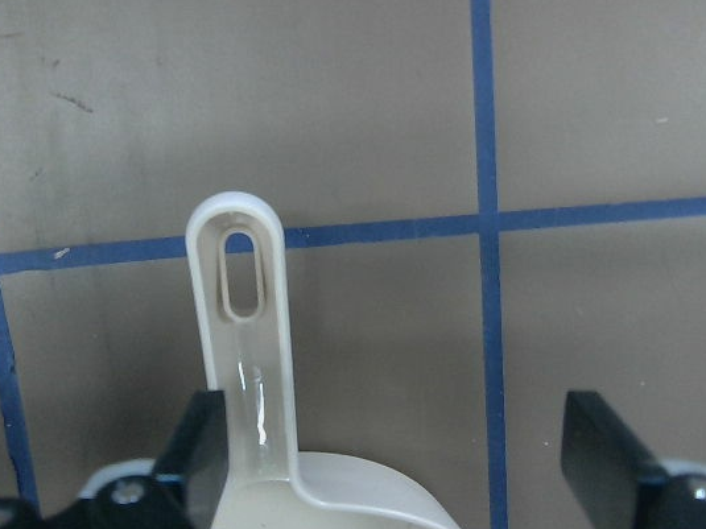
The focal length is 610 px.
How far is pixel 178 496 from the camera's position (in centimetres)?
11.3

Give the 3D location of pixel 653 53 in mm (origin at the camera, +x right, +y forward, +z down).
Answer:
(144, 293, -101)

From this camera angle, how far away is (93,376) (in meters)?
0.283

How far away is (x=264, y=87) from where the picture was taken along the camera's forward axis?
275 mm

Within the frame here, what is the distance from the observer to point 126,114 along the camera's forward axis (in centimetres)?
27.0

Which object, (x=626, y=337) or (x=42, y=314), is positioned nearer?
(x=42, y=314)

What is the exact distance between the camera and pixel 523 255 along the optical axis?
0.298 metres

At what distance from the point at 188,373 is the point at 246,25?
0.162 m

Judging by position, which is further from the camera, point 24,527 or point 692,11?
point 692,11

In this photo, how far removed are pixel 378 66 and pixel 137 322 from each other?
0.162 meters

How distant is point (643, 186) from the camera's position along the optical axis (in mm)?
300

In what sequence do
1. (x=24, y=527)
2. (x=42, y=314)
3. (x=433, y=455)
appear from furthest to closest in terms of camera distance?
1. (x=433, y=455)
2. (x=42, y=314)
3. (x=24, y=527)

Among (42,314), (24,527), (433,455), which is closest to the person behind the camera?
(24,527)

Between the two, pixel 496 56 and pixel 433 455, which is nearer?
pixel 496 56

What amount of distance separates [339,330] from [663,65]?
0.201 metres

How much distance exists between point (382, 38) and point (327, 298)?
0.401 feet

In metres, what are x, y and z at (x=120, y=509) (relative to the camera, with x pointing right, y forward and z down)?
(-0.037, 0.096, 0.039)

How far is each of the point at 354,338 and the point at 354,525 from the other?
96mm

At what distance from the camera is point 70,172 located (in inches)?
10.64

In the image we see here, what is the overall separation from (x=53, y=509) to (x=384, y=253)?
20.0 centimetres

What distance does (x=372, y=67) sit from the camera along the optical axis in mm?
279

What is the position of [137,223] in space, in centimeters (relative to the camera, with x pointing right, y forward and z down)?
(-9.8, 27.6, -1.9)

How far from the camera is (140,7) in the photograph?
0.265 meters
